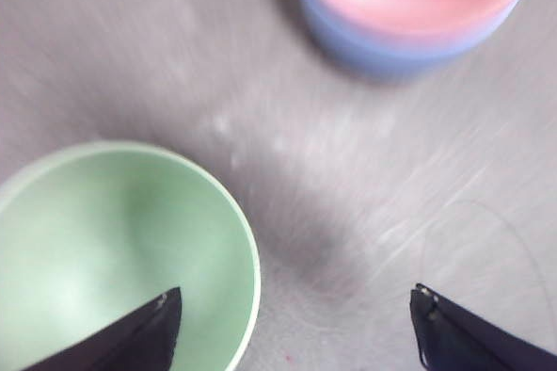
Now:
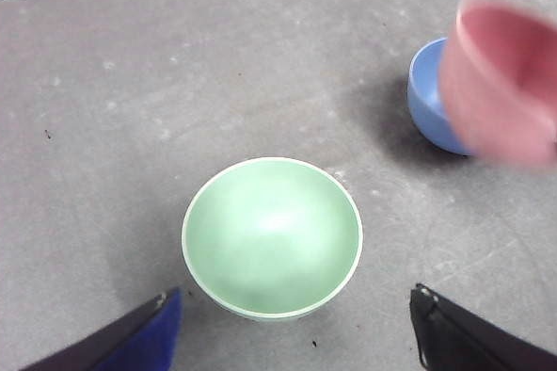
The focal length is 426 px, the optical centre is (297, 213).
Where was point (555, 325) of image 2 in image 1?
[542, 285]
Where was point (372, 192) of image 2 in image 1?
[273, 145]
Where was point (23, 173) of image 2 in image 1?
out of view
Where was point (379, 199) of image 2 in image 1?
[286, 153]
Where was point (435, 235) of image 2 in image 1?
[371, 193]
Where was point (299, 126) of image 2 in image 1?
[144, 55]
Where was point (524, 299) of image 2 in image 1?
[499, 259]
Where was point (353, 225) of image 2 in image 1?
[243, 241]
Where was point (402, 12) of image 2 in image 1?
out of view
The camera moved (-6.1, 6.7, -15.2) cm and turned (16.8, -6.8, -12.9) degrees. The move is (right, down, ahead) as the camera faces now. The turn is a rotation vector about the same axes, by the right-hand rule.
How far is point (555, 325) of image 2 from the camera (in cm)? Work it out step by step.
Match in image 1: (542, 285)
Lens distortion: small
Without the rotation = (542, 285) rotated by (-16.8, 6.8, 12.9) degrees = (609, 511)
Disparity in y = 511 − 325 = 186 px
Pixels from centre = 511 − 213 = 298 px
Depth = (focal length × move down − pixels from centre × move ahead) / disparity = (426 × 6.7 − 298 × (-15.2)) / 186 = (2854.2 − (-4529.6)) / 186 = 7383.8 / 186 = 39.7 cm
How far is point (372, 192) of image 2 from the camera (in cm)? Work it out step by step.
Match in image 1: (273, 145)
Lens distortion: small
Without the rotation = (273, 145) rotated by (-16.8, 6.8, 12.9) degrees = (325, 272)
Disparity in y = 272 − 192 = 80 px
Pixels from centre = 272 − 213 = 59 px
Depth = (focal length × move down − pixels from centre × move ahead) / disparity = (426 × 6.7 − 59 × (-15.2)) / 80 = (2854.2 − (-896.8)) / 80 = 3751 / 80 = 46.9 cm
